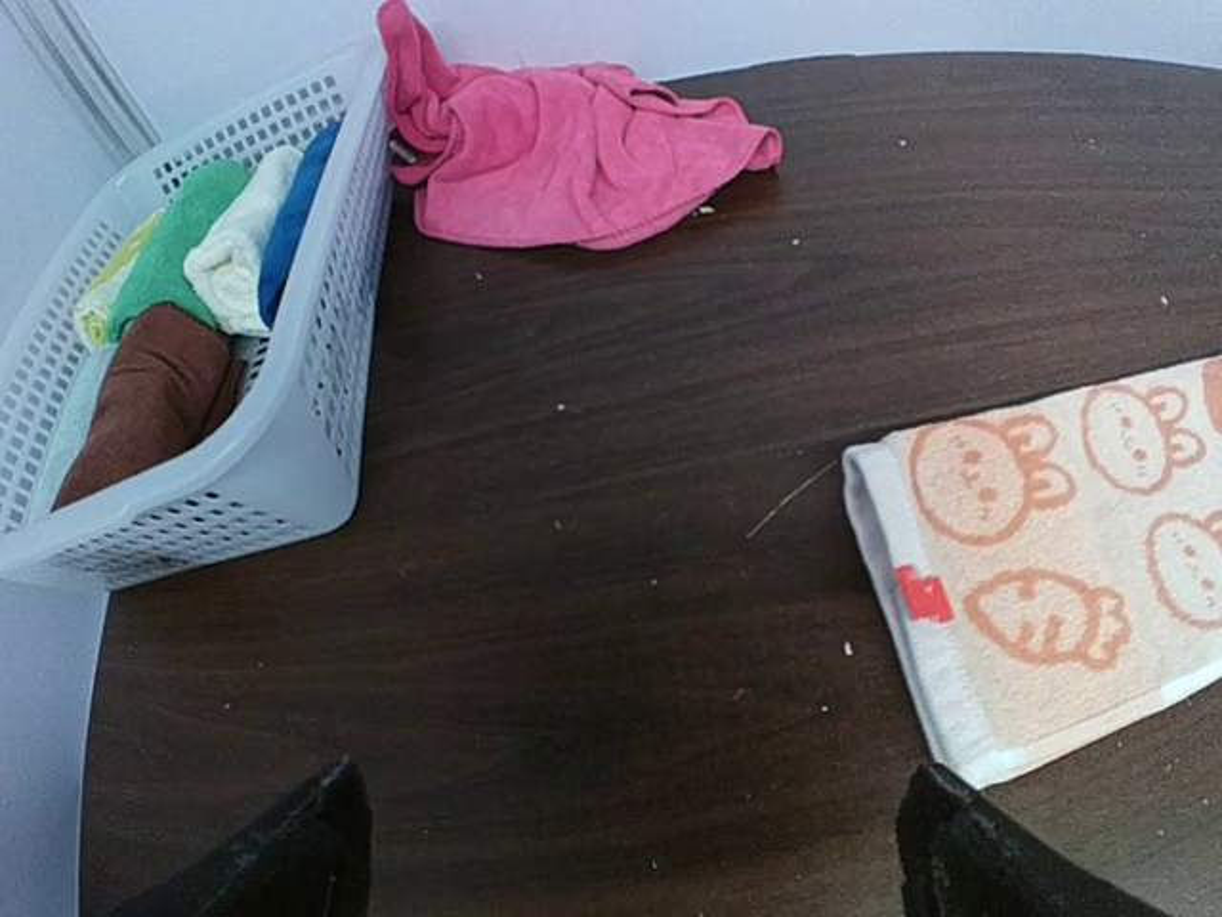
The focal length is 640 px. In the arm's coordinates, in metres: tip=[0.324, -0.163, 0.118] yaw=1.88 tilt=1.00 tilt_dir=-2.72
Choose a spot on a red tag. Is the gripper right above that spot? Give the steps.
Red tag: at (927, 600)
Going straight down, the gripper lands at: (692, 827)
Offset right in the picture ≈ 0.081 m
Offset up in the picture ≈ 0.064 m
Picture right, in the arm's axes = (cos(yaw), sin(yaw)) = (cos(1.88), sin(1.88)) = (-0.304, 0.953)
Picture up, in the arm's axes = (-sin(yaw), cos(yaw)) = (-0.953, -0.304)
Move = offset right * picture right + offset up * picture up = 0.081 * (-0.304, 0.953) + 0.064 * (-0.953, -0.304) = (-0.086, 0.058) m
Target = tip + move = (0.324, -0.163) + (-0.086, 0.058) = (0.238, -0.105) m
Length of the move = sqrt((-0.086)^2 + 0.058^2) = 0.104 m
Lined up (within 0.02 m)? 0.104 >= 0.02, so no
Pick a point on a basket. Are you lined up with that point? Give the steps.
Basket: at (273, 478)
Going straight down, the gripper lands at: (692, 827)
Offset right in the picture ≈ -0.137 m
Offset up in the picture ≈ 0.104 m
Picture right, in the arm's axes = (cos(yaw), sin(yaw)) = (cos(1.88), sin(1.88)) = (-0.304, 0.953)
Picture up, in the arm's axes = (-sin(yaw), cos(yaw)) = (-0.953, -0.304)
Move = offset right * picture right + offset up * picture up = -0.137 * (-0.304, 0.953) + 0.104 * (-0.953, -0.304) = (-0.057, -0.162) m
Target = tip + move = (0.324, -0.163) + (-0.057, -0.162) = (0.267, -0.325) m
Length of the move = sqrt((-0.057)^2 + (-0.162)^2) = 0.172 m
Lined up (within 0.02 m)? 0.172 >= 0.02, so no
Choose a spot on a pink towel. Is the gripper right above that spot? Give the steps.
Pink towel: at (587, 157)
Going straight down, the gripper lands at: (692, 827)
Offset right in the picture ≈ -0.039 m
Offset up in the picture ≈ 0.323 m
Picture right, in the arm's axes = (cos(yaw), sin(yaw)) = (cos(1.88), sin(1.88)) = (-0.304, 0.953)
Picture up, in the arm's axes = (-sin(yaw), cos(yaw)) = (-0.953, -0.304)
Move = offset right * picture right + offset up * picture up = -0.039 * (-0.304, 0.953) + 0.323 * (-0.953, -0.304) = (-0.296, -0.135) m
Target = tip + move = (0.324, -0.163) + (-0.296, -0.135) = (0.028, -0.298) m
Length of the move = sqrt((-0.296)^2 + (-0.135)^2) = 0.325 m
Lined up (within 0.02 m)? 0.325 >= 0.02, so no
